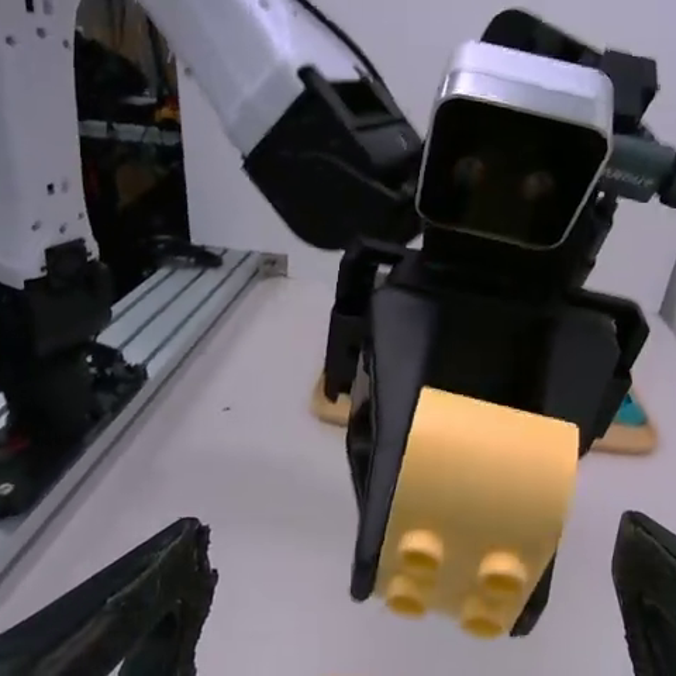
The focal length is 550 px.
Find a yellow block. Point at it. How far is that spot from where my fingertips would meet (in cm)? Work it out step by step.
Where the fingertips would meet: at (412, 547), depth ~ 9.5 cm
Yellow block: at (483, 492), depth ~ 10.3 cm
Ahead = object depth - fingertip depth = 10.3 - 9.5 = 0.8 cm
Right of the fingertips ~ 1.3 cm
Down from the fingertips ~ -0.7 cm
Total distance = sqrt(ahead**2 + right**2 + down**2) = sqrt(0.8**2 + 1.3**2 + (-0.7)**2) = 1.7 cm
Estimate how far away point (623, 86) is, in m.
0.142
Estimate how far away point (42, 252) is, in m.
0.368
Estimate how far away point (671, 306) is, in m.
0.910
